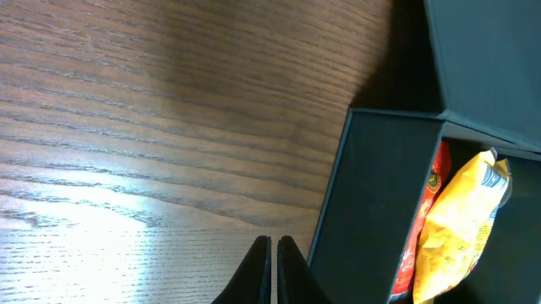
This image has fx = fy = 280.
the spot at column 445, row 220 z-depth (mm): 235
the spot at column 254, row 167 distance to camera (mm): 200
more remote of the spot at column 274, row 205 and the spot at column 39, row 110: spot at column 274, row 205
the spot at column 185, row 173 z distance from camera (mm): 183
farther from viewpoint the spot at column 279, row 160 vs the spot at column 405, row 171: spot at column 279, row 160
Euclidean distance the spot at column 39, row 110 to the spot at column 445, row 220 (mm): 301
